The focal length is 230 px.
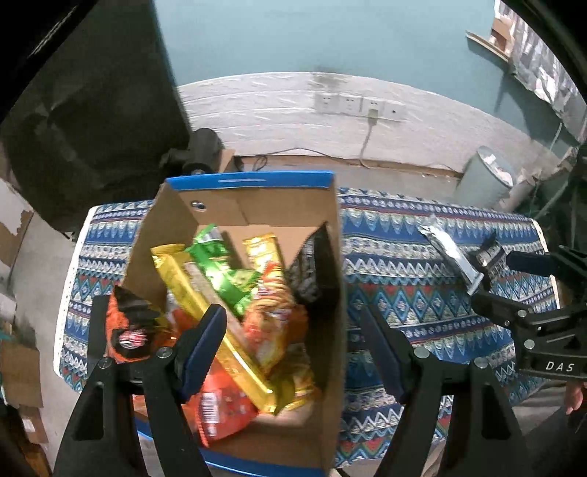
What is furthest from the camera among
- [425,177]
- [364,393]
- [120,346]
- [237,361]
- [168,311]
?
[425,177]

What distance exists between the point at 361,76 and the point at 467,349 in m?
0.803

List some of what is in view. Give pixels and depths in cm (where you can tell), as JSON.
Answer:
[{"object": "green bag", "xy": [224, 272], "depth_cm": 23.9}, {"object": "blue-edged cardboard box", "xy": [250, 191], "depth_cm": 27.5}, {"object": "grey bin", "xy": [484, 176]}, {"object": "black pack", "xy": [312, 272], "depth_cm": 21.1}, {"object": "silver packet", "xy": [448, 253], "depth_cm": 30.2}, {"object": "orange bag", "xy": [220, 407], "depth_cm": 16.6}]

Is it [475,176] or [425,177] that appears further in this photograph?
[425,177]

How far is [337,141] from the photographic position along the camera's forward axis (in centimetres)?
83.3

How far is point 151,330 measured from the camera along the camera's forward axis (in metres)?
0.144

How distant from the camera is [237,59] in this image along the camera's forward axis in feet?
1.737

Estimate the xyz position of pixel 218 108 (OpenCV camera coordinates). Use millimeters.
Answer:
(-276, -522, 701)

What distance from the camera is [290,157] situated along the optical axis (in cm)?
92.5

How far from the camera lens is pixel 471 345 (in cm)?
24.7

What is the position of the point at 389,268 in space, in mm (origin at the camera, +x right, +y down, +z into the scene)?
(139, 29, 299)

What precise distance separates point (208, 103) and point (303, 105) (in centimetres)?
35.4

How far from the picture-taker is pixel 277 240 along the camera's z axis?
325mm

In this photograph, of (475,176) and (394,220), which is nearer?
(394,220)

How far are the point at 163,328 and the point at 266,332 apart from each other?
89 mm

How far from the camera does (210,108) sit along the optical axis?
695 mm

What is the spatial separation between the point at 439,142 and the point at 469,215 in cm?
64.4

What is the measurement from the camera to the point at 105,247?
1.086 ft
